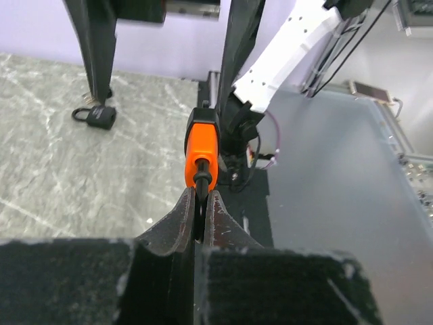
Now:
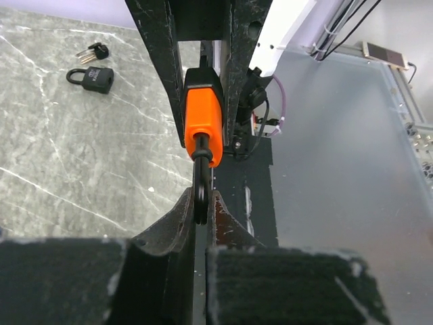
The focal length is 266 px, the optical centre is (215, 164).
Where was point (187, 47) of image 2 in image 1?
[185, 87]
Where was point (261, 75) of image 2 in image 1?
[252, 109]
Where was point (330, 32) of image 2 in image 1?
[318, 71]
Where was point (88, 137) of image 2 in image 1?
[90, 170]
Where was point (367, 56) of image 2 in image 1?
[354, 93]
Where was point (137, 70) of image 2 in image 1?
[138, 108]
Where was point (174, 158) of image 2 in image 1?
[173, 190]
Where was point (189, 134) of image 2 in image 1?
moved
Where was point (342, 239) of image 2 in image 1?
hidden
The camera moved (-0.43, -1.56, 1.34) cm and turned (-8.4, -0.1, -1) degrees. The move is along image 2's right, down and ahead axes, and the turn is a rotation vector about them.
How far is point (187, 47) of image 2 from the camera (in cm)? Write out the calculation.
In image 1: (185, 87)
Lens distortion: small
Corrected for the turn = (185, 87) rotated by (8.4, 0.1, 1) degrees = (186, 42)
Disparity in y = 42 - 47 = -5 px, too small to triangulate
Depth by eye ≈ 66.5 cm
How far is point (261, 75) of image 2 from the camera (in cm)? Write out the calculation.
In image 1: (252, 109)
Lens distortion: small
Corrected for the turn = (252, 109) rotated by (8.4, 0.1, 1) degrees = (255, 67)
Disparity in y = 67 - 75 = -8 px, too small to triangulate
Depth by eye ≈ 44.9 cm
